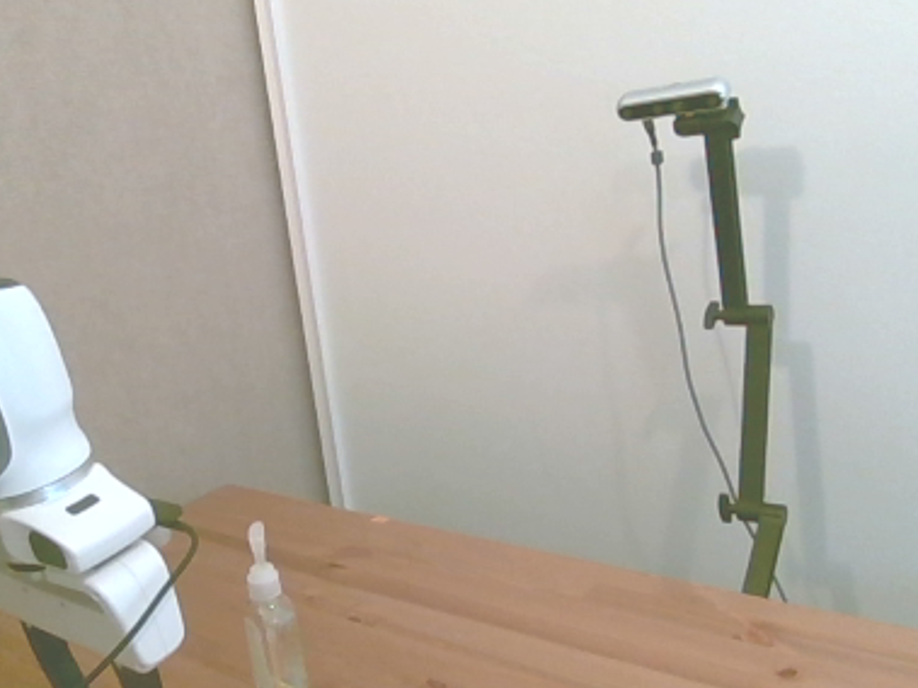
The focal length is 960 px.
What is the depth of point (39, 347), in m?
0.598
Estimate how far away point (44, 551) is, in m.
0.598
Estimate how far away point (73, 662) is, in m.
0.727
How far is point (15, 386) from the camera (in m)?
0.585
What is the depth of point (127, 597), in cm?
59.5
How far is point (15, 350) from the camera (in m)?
0.584
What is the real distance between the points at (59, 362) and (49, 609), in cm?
17.7
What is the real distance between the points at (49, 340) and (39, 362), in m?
0.018
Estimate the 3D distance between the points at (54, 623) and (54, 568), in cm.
7.7
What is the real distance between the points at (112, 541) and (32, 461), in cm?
7.2
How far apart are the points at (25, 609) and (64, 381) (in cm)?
18.4
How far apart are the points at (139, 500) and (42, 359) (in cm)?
10.8
